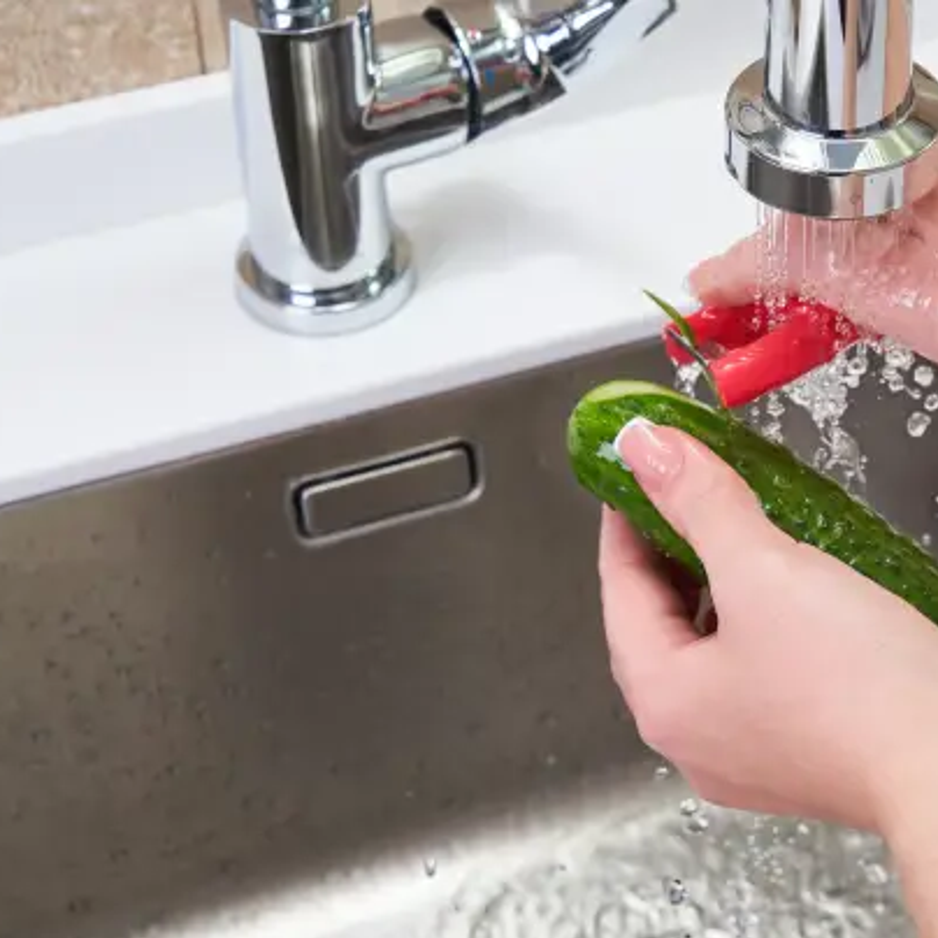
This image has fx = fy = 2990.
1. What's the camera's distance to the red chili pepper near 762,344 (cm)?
~79.7 cm
